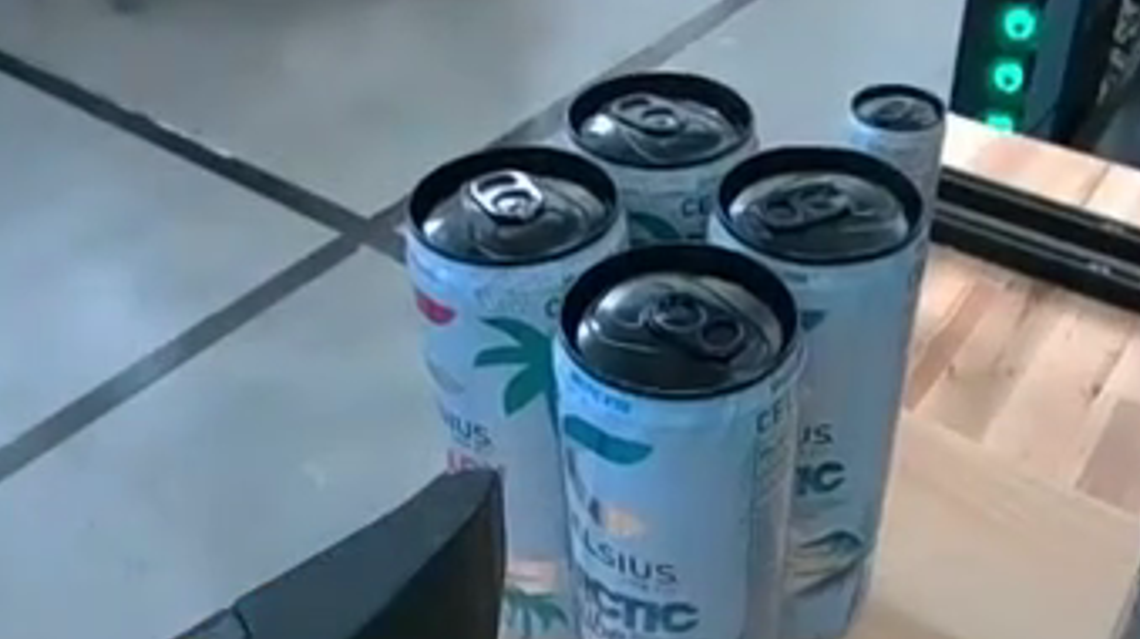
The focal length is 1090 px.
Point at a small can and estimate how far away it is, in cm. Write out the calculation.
Location: (896, 112)
Edge pixels: (849, 136), (939, 149)
Size in the image = √((939 − 849)² + (149 − 136)²) = 91 px
Real size ≈ 5.3 cm
Depth = focal length × real size ÷ size in the image = 1090 × 5.3 ÷ 91 = 63.5 cm
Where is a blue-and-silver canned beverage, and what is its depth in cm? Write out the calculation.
Location: (680, 337)
Edge pixels: (570, 511), (785, 511)
Size in the image = 785 − 570 = 215 px
Real size ≈ 5.1 cm
Depth = focal length × real size ÷ size in the image = 1090 × 5.1 ÷ 215 = 25.9 cm
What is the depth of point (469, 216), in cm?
27.3
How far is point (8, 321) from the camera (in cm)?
206.0
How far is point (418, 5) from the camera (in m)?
3.220
